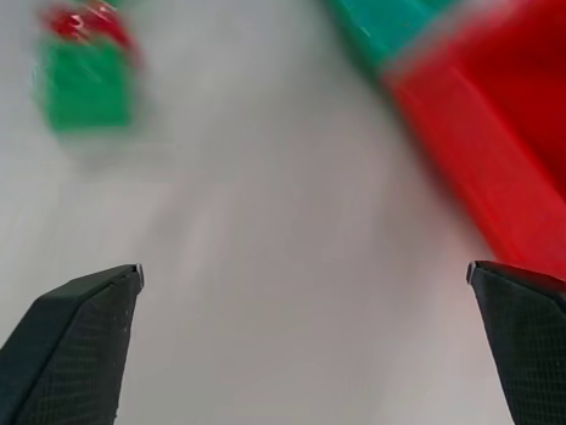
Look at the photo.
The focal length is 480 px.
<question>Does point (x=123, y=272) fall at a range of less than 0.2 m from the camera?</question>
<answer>Yes.</answer>
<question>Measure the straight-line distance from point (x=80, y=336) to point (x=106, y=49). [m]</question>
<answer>Best guess: 0.16 m.</answer>
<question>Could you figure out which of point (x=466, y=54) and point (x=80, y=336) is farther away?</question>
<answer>Point (x=466, y=54) is farther.</answer>
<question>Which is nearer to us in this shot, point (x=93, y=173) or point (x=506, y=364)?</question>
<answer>Going with point (x=506, y=364).</answer>
